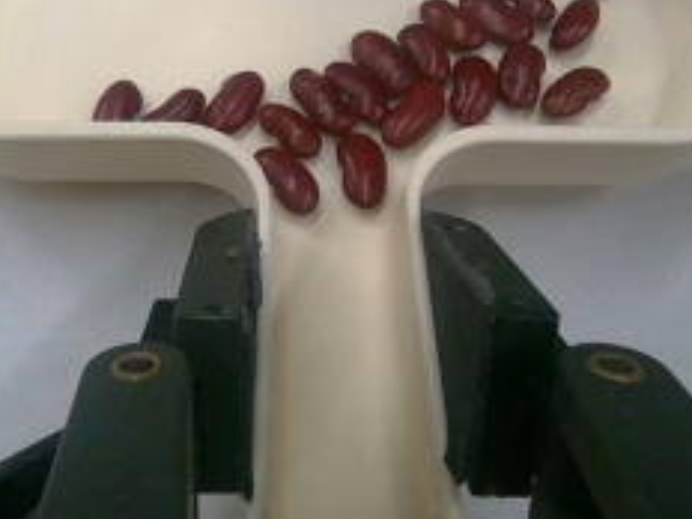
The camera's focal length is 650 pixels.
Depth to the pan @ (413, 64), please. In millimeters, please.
124
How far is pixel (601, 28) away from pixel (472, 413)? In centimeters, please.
10.1
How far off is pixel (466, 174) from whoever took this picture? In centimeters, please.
10.7
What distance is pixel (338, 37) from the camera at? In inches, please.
5.2
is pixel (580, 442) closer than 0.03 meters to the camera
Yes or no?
No
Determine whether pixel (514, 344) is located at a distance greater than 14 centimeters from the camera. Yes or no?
No
